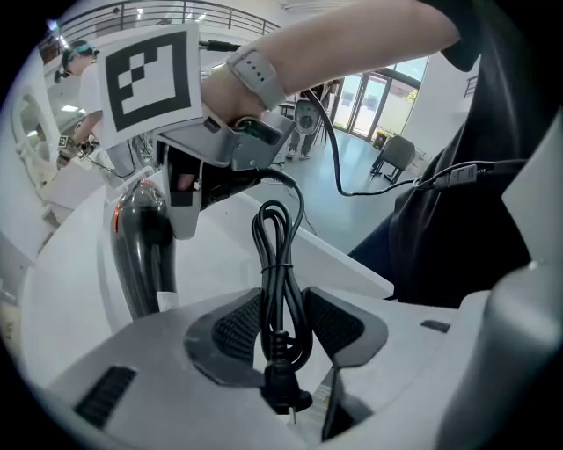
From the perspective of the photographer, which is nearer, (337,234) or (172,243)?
(172,243)

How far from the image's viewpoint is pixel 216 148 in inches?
3.17

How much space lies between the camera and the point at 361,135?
3860mm

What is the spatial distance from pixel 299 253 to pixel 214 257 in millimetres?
172

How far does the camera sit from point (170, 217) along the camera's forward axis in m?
0.109

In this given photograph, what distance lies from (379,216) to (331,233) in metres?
0.901

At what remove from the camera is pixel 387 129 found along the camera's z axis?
3208mm

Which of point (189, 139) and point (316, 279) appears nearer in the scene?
point (189, 139)

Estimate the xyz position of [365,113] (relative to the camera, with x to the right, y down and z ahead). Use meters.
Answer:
(2.813, -3.762, 3.295)

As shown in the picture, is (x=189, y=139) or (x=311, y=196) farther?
(x=311, y=196)

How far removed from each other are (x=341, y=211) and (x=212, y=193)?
1.726 metres

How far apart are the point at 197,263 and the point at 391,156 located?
2569 millimetres

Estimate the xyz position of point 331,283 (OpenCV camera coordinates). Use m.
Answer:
(0.073, 0.089, 0.184)

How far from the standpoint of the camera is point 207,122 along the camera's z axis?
6.6 centimetres

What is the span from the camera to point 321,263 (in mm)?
171

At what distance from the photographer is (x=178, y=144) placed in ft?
0.214

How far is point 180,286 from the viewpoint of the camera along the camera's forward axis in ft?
0.651

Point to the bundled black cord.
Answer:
[280,264]
